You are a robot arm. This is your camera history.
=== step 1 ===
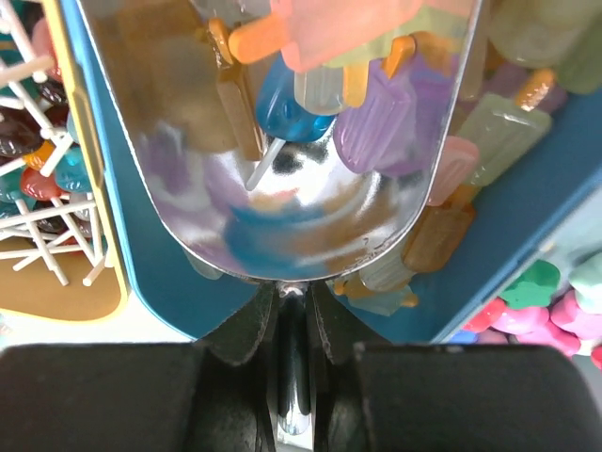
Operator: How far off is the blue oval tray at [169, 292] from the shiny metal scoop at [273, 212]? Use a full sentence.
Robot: A straight line from the shiny metal scoop at [273, 212] to the blue oval tray at [169, 292] would be 0.056 metres long.
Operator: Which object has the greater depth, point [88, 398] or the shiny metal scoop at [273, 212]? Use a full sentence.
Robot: Between point [88, 398] and the shiny metal scoop at [273, 212], the one lying at greater depth is the shiny metal scoop at [273, 212].
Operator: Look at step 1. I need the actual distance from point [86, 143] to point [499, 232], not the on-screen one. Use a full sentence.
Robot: The estimated distance from point [499, 232] to point [86, 143] is 0.101 metres.
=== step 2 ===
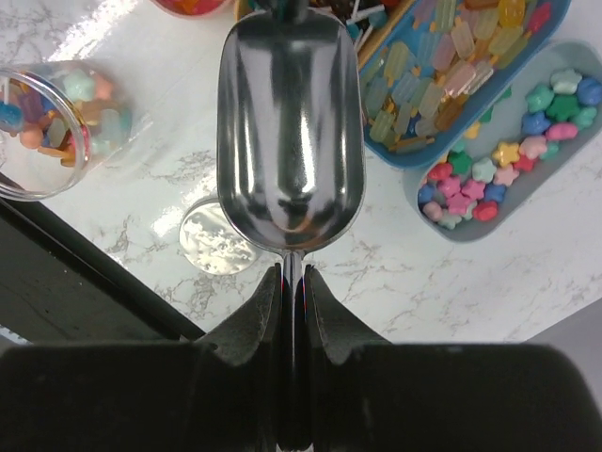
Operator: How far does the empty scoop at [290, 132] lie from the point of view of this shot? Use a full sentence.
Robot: From the lens, the empty scoop at [290, 132] is about 0.104 metres away.
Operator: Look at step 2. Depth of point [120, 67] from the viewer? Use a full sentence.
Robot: From where the picture was taken, point [120, 67] is about 0.306 metres away.
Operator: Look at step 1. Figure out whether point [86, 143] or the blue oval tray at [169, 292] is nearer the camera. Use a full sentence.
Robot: Of the two, the blue oval tray at [169, 292] and point [86, 143], the one nearest the camera is point [86, 143].
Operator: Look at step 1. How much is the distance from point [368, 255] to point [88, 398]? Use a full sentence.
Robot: The real-world distance between point [368, 255] and point [88, 398] is approximately 0.087 metres.
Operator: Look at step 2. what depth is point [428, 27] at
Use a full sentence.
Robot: From where the picture was taken, point [428, 27] is about 0.303 metres away.
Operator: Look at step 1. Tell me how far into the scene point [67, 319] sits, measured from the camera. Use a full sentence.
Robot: The scene depth at point [67, 319] is 0.141 metres.
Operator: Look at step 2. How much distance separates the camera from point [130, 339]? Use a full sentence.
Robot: Looking through the camera, point [130, 339] is about 0.432 metres away.
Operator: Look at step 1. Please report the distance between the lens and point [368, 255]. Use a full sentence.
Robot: Judging by eye, point [368, 255] is 0.108 metres from the camera.
